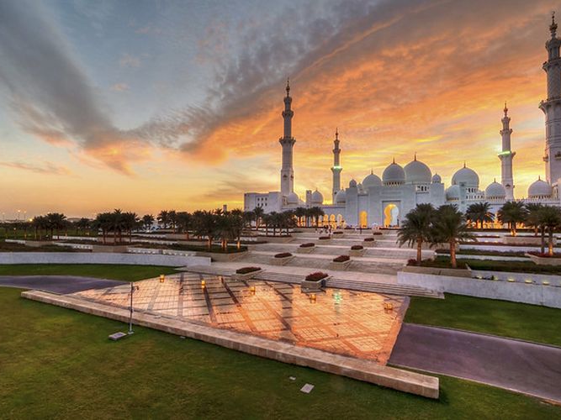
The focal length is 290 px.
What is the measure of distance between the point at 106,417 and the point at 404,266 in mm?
19774

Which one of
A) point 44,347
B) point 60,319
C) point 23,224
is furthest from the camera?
point 23,224

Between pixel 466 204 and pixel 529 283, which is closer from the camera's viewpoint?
pixel 529 283

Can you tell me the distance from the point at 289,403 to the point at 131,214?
37.3 meters

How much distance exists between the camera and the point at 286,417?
640 cm

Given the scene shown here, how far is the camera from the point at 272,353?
9164mm

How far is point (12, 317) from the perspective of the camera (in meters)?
12.7

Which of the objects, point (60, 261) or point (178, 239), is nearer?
point (60, 261)

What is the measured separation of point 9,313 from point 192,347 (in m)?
10.2

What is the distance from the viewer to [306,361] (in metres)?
8.68

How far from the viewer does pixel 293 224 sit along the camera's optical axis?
56903mm

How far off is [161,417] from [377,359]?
21.0 feet

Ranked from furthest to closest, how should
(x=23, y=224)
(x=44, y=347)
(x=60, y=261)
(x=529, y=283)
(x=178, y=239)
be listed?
1. (x=23, y=224)
2. (x=178, y=239)
3. (x=60, y=261)
4. (x=529, y=283)
5. (x=44, y=347)

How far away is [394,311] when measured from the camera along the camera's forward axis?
14.7 meters

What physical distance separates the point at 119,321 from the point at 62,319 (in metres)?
2.60

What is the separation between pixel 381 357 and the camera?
941cm

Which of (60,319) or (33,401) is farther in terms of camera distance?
(60,319)

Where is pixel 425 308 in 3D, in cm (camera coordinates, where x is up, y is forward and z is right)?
(-522, 1537, 762)

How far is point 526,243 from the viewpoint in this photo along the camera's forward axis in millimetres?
31979

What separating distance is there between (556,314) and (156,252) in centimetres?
3311

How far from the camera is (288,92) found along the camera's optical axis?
74.6 metres

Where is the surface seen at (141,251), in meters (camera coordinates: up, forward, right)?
(-4.93, 33.68, -16.36)

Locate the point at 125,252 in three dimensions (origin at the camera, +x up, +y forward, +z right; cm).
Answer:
(-489, 3272, -1774)
